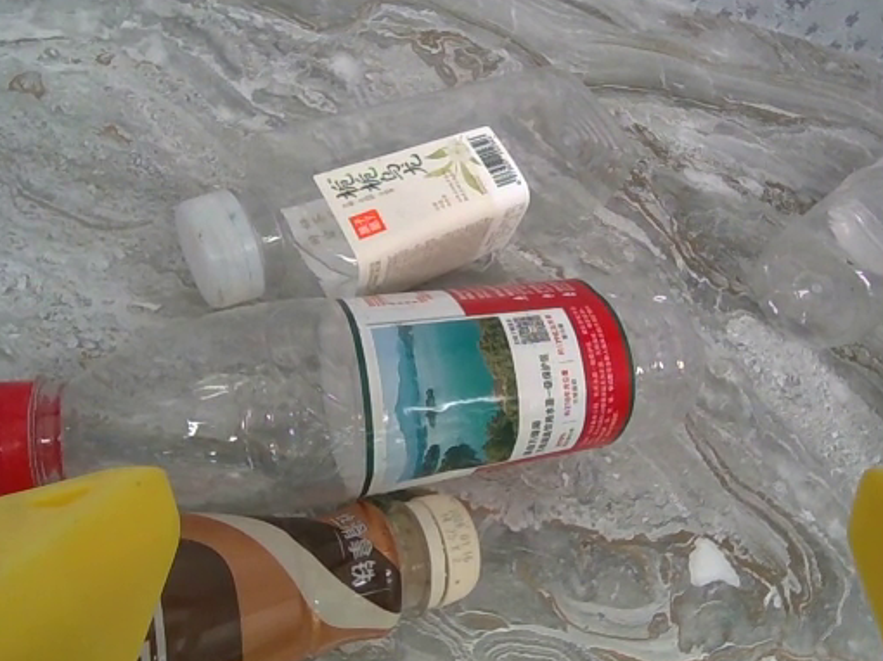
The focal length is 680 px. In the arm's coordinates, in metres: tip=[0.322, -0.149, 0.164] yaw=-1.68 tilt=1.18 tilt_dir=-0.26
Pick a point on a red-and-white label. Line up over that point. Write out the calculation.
Red-and-white label: pixel (506, 372)
Going straight down, the gripper lands at: (357, 658)
Offset right in the picture ≈ 0.028 m
Offset up in the picture ≈ 0.074 m
Picture right, in the arm's axes = (cos(yaw), sin(yaw)) = (cos(-1.68), sin(-1.68)) = (-0.109, -0.994)
Picture up, in the arm's axes = (-sin(yaw), cos(yaw)) = (0.994, -0.109)
Move = offset right * picture right + offset up * picture up = 0.028 * (-0.109, -0.994) + 0.074 * (0.994, -0.109) = (0.071, -0.036) m
New position = tip + move = (0.322, -0.149) + (0.071, -0.036) = (0.393, -0.185) m
Distance to move = sqrt(0.071^2 + (-0.036)^2) = 0.080 m
Lined up before moving (within 0.02 m)? 0.080 >= 0.02, so no
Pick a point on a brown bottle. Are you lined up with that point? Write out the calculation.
Brown bottle: pixel (264, 592)
Going straight down, the gripper lands at: (357, 658)
Offset right in the picture ≈ -0.028 m
Offset up in the picture ≈ 0.009 m
Picture right, in the arm's axes = (cos(yaw), sin(yaw)) = (cos(-1.68), sin(-1.68)) = (-0.109, -0.994)
Picture up, in the arm's axes = (-sin(yaw), cos(yaw)) = (0.994, -0.109)
Move = offset right * picture right + offset up * picture up = -0.028 * (-0.109, -0.994) + 0.009 * (0.994, -0.109) = (0.012, 0.027) m
New position = tip + move = (0.322, -0.149) + (0.012, 0.027) = (0.334, -0.122) m
Distance to move = sqrt(0.012^2 + 0.027^2) = 0.030 m
Lined up (within 0.02 m)? 0.030 >= 0.02, so no
